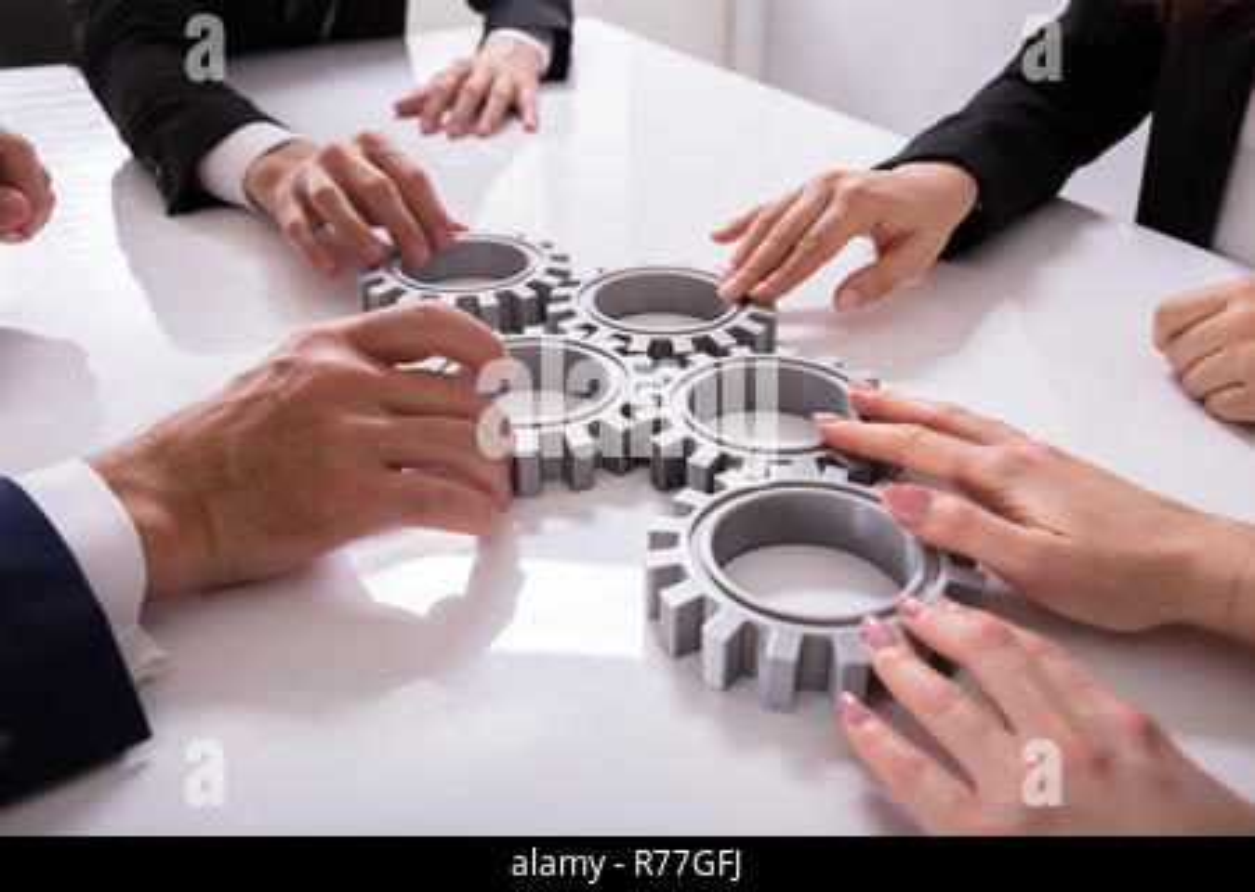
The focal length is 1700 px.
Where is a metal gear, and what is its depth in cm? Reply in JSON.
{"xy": [754, 617], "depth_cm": 67.2}
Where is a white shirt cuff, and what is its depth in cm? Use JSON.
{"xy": [101, 553], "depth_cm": 68.9}
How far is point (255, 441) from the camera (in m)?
0.735
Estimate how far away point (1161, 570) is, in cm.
68.4
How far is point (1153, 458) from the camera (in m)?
0.810
